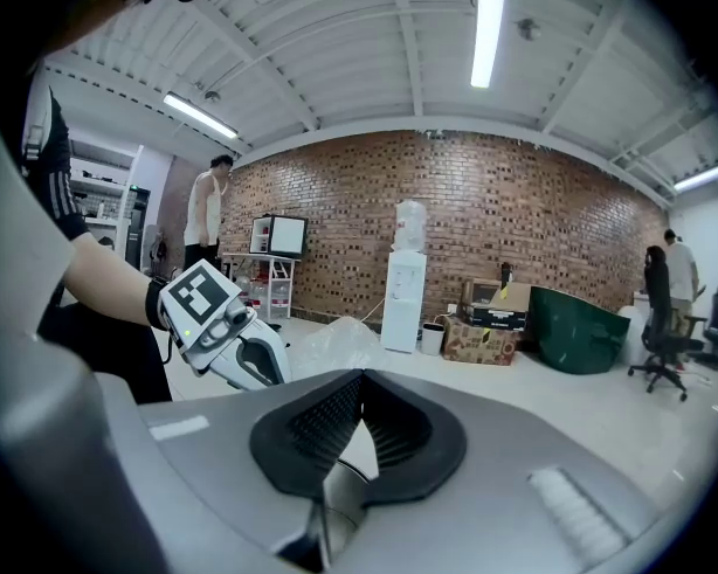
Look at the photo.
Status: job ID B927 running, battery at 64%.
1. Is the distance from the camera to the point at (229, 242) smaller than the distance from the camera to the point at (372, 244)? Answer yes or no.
No.
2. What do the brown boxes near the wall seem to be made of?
Cardboard
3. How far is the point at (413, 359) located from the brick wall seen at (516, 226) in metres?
It comes to 1.71m.
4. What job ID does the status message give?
The job ID is B927.
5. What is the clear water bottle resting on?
The white water dispenser
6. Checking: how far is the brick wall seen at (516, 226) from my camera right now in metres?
I'd estimate 1.41m.
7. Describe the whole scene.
This is a wide fisheye view of an indoor workspace with a brick wall, a pale floor and a white ceiling with strip lights. A grey gripper with black jaws fills the foreground, and an arm on the left holds a white device with a black and white marker. People stand on both sides of the room, with a water dispenser, boxes and a dark green curved object near the wall.
